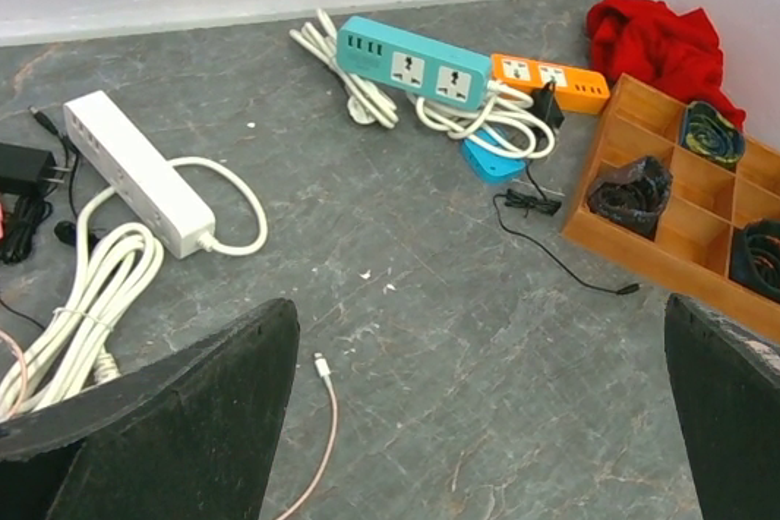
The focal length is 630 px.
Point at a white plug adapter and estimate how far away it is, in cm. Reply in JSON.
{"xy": [164, 201], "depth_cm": 50.2}
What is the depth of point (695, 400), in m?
0.125
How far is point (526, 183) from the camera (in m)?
0.711
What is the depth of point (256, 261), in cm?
55.5
